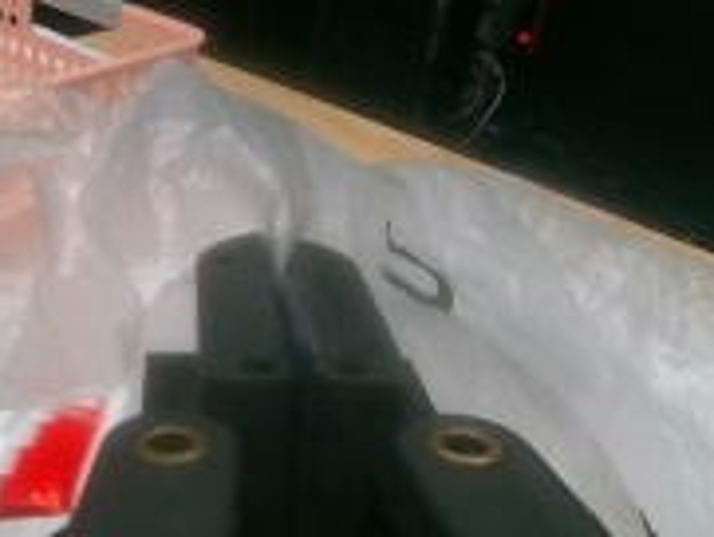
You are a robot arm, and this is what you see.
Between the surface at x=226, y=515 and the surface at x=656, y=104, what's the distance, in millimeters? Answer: 1877 mm.
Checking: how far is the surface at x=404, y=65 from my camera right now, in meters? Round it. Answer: 1.77 m.
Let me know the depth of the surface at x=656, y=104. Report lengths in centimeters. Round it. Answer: 181 cm.
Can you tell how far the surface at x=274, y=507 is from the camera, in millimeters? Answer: 79 mm.
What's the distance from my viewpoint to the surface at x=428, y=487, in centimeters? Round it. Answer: 7 cm.
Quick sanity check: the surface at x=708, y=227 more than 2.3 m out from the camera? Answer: No.
